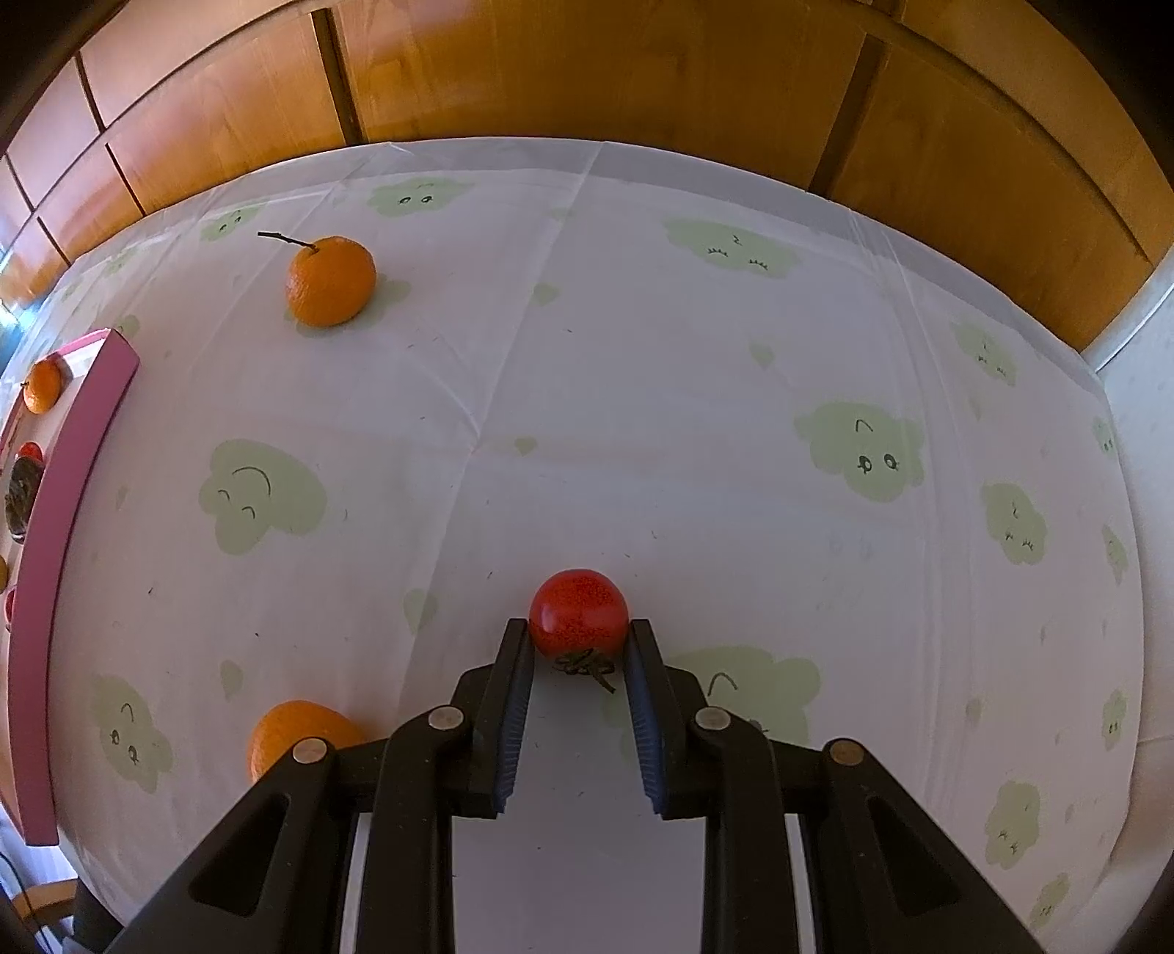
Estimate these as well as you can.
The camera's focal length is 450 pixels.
Which of the stemmed mandarin at (331, 281) or the small red tomato at (580, 610) is the shorter distance from the camera?
the small red tomato
the small red tomato at (580, 610) how wide
2.6 centimeters
